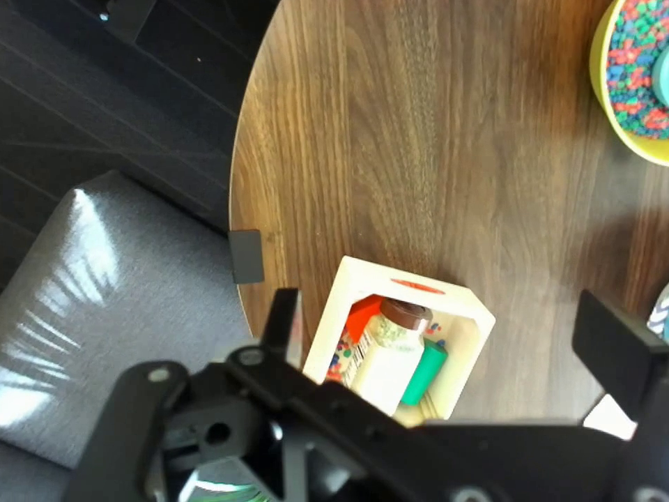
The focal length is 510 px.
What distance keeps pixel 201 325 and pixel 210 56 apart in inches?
27.42

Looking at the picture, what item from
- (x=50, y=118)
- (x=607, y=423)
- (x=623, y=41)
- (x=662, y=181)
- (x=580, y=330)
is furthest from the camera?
(x=50, y=118)

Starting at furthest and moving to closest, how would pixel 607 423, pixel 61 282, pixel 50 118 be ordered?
pixel 50 118
pixel 61 282
pixel 607 423

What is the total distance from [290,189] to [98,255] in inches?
32.73

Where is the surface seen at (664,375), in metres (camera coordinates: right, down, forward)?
(0.068, 0.026, 0.104)

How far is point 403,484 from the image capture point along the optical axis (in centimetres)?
7.1

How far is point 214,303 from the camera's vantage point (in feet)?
3.915

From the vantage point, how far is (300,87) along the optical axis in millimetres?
413

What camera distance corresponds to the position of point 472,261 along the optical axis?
0.486m

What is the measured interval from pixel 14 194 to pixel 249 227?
4.214 feet

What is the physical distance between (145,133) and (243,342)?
640 millimetres

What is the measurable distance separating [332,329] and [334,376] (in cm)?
6.9

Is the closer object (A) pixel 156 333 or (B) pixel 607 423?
(B) pixel 607 423

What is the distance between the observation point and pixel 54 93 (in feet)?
4.411

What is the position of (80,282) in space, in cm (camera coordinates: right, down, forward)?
(-55.7, 6.8, 112.7)

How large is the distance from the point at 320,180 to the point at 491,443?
1.200ft

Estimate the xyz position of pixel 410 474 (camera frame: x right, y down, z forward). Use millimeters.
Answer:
(11, 32, 73)

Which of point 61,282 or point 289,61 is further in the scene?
point 61,282

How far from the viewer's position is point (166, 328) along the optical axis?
1179 mm

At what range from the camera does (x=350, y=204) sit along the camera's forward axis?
45.2 cm

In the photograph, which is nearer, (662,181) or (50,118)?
(662,181)

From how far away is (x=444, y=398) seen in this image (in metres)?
0.484

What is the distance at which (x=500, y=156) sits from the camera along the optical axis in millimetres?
452
